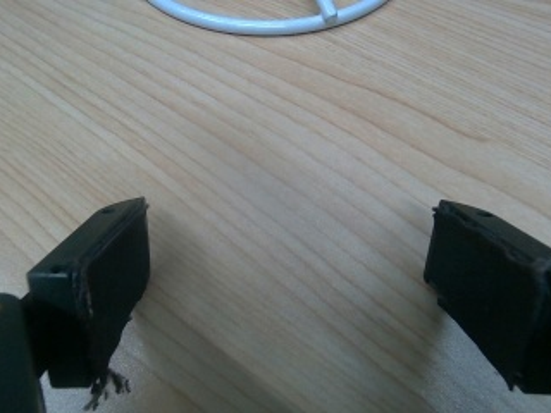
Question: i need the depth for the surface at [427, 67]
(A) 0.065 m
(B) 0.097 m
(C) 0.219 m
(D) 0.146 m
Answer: (D) 0.146 m

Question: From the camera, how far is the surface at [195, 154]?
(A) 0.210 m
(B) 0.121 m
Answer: (B) 0.121 m

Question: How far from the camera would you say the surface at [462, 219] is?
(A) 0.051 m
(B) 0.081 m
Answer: (B) 0.081 m

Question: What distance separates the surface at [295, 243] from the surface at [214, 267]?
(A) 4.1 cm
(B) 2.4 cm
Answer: (B) 2.4 cm

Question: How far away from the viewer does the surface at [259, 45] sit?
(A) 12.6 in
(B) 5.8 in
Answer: (B) 5.8 in

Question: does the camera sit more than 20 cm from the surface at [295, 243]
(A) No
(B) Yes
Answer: (A) No

